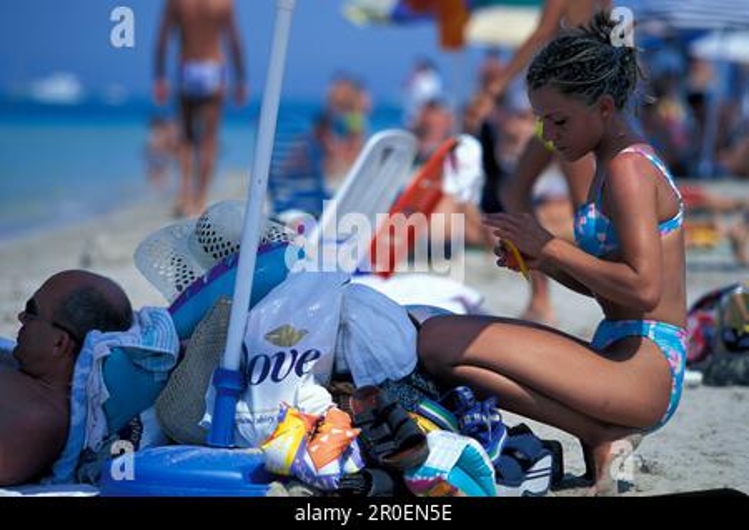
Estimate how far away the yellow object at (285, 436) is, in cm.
516.4
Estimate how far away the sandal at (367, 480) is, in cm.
517.2
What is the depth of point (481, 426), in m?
5.566
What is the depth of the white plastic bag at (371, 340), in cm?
567.2
